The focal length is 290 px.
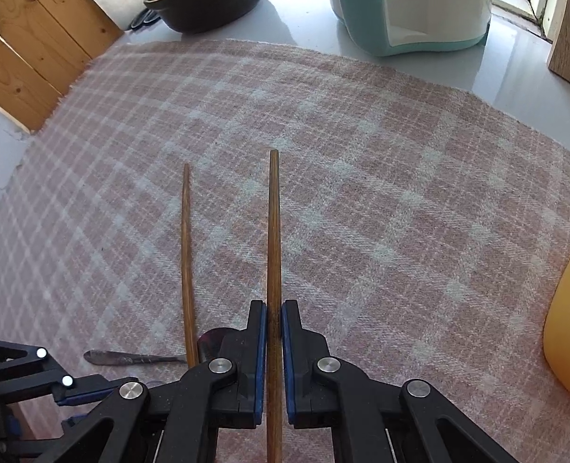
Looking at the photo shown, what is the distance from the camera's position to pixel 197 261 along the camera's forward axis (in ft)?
0.613

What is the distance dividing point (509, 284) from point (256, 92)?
0.775 ft

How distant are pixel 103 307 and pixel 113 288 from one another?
0.019 m

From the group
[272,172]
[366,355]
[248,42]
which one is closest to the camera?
[366,355]

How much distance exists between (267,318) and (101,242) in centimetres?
18.7

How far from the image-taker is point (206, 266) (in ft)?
0.604

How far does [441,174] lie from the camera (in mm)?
163

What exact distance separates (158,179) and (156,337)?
0.127m

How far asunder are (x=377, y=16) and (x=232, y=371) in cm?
21.2

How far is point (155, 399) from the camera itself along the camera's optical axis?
6.5cm

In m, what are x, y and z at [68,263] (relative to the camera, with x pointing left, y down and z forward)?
(0.210, 0.031, 0.224)

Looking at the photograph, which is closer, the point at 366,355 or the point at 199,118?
the point at 366,355

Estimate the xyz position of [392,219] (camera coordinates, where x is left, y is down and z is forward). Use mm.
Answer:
(-63, -7, 163)

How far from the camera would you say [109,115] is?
0.288 metres

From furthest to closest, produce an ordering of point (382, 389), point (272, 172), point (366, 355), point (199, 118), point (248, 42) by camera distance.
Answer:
point (248, 42) → point (199, 118) → point (272, 172) → point (366, 355) → point (382, 389)

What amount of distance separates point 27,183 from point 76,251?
0.241 m

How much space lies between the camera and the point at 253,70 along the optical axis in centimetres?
24.1

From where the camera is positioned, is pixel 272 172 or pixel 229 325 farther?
pixel 272 172

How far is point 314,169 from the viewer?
187 millimetres

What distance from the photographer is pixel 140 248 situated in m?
0.204

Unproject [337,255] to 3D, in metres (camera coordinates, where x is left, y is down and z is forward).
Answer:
(-0.030, 0.014, 0.165)

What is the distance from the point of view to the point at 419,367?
13.1cm

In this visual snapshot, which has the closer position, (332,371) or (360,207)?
(332,371)
